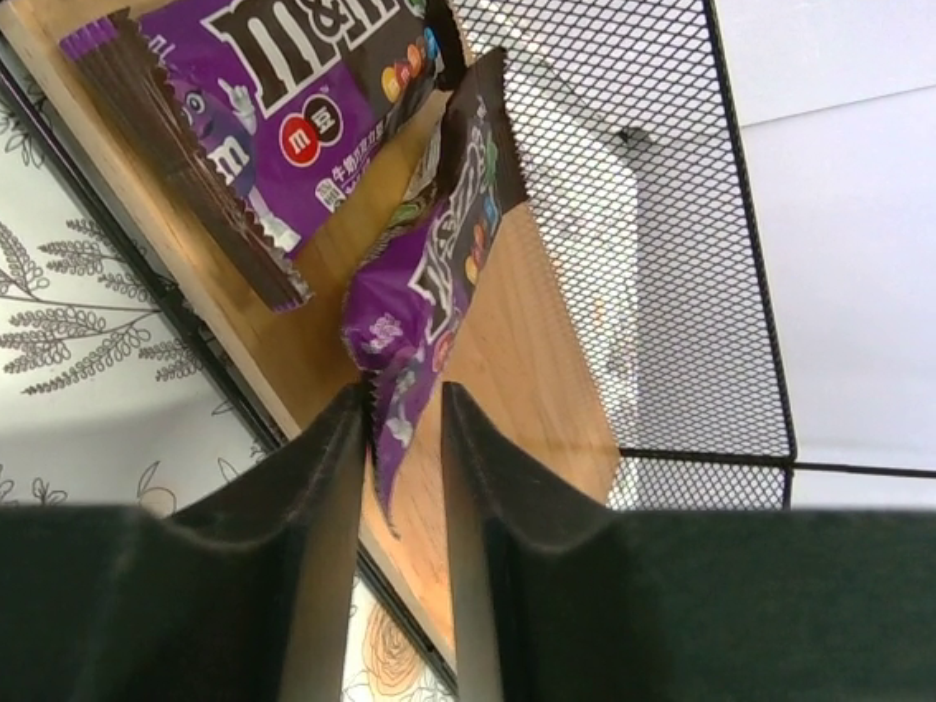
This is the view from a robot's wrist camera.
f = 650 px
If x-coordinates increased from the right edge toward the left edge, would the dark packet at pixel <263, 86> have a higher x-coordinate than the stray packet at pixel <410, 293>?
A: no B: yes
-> B
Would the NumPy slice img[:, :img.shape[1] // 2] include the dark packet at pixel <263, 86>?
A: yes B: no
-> A
